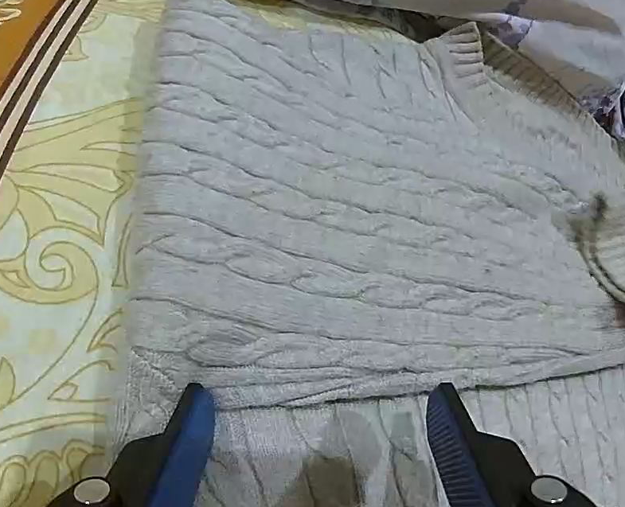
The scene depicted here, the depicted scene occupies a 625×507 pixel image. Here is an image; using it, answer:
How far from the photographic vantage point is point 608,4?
21.5cm

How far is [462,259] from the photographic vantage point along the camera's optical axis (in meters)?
0.17

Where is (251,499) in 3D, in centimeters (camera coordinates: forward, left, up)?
(10.9, 1.5, -6.0)

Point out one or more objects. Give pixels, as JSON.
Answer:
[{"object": "grey cable-knit sweater", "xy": [362, 200]}]

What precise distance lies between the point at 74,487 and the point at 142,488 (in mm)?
13

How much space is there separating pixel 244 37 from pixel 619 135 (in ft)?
0.93

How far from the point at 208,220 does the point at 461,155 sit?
124 millimetres

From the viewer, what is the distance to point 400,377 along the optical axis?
0.14 meters

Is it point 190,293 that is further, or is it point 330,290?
point 330,290

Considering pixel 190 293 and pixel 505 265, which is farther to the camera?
pixel 505 265

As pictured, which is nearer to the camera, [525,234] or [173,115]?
[173,115]

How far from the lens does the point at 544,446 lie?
0.16 metres

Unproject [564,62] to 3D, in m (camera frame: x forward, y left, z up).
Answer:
(0.243, -0.145, 0.112)

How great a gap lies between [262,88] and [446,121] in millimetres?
93

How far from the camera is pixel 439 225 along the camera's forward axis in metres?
0.18

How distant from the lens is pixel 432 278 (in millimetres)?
163

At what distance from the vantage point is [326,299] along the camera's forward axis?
0.14 metres

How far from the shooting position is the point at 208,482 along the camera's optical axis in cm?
10.8
